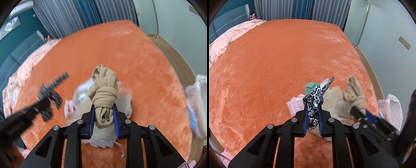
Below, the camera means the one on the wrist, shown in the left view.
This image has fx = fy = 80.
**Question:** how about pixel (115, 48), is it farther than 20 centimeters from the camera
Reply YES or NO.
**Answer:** YES.

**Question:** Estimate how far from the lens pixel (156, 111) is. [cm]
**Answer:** About 17.2 centimeters.

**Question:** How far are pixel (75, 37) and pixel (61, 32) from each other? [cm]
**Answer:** About 125.0 centimeters.

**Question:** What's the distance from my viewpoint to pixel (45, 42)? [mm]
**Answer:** About 1400 millimeters.

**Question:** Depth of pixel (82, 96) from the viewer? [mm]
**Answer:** About 219 millimeters.

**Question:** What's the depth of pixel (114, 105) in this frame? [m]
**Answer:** About 0.111 meters.

